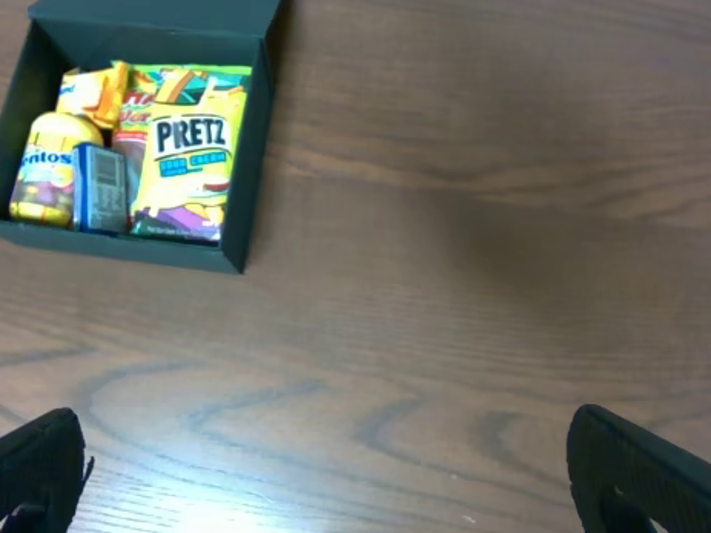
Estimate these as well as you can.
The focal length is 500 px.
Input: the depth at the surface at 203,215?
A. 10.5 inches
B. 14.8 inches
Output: B. 14.8 inches
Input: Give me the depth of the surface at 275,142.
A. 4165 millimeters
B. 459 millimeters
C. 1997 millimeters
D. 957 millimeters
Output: B. 459 millimeters
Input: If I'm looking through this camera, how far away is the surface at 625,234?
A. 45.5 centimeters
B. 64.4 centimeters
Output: A. 45.5 centimeters
